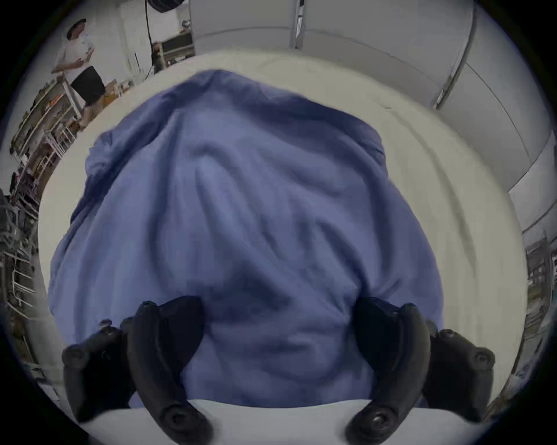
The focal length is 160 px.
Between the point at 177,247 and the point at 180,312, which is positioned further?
the point at 177,247

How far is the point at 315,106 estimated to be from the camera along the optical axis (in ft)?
0.365

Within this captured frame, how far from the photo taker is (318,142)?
0.368ft

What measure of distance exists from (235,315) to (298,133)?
5.23 inches

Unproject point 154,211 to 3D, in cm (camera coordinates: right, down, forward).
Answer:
(-9.1, -0.9, 9.8)

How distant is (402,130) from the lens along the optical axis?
152 millimetres

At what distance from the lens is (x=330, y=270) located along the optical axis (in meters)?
0.089

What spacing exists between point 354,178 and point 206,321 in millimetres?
133

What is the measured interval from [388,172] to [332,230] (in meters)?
0.083

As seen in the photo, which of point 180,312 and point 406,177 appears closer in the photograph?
point 180,312

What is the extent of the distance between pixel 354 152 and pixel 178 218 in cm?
13.1

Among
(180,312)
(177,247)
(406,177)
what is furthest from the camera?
(406,177)

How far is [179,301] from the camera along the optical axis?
0.070 meters

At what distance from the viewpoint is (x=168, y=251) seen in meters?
0.091

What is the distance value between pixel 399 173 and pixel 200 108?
0.202 m

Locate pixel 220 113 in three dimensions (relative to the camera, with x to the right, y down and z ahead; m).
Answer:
(-0.054, -0.103, 0.125)

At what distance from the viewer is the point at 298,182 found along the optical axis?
0.104m

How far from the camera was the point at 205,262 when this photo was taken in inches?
3.54

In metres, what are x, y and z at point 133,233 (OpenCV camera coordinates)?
(-0.107, 0.007, 0.090)

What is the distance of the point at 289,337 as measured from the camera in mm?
76

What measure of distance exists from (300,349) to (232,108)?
0.194 m

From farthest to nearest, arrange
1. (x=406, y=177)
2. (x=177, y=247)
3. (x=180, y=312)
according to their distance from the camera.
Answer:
(x=406, y=177) > (x=177, y=247) > (x=180, y=312)
